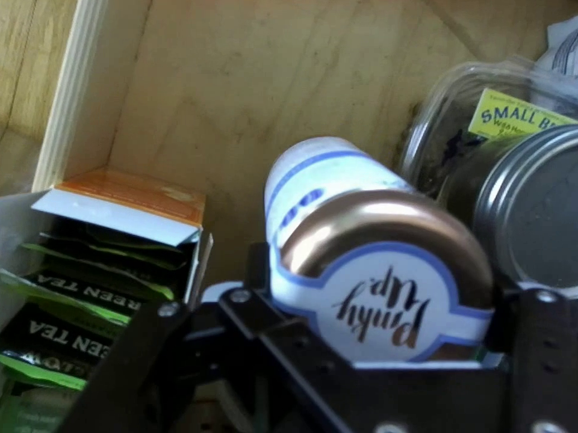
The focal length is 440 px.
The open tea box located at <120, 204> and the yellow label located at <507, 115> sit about 21.5 cm from each other.
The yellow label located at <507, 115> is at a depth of 25.6 cm.
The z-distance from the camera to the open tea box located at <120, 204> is 19.2 cm.
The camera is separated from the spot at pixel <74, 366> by 17.9 cm.
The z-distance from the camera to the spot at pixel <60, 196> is 17.9 cm.
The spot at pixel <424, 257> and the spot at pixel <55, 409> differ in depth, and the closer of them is the spot at pixel <424, 257>.
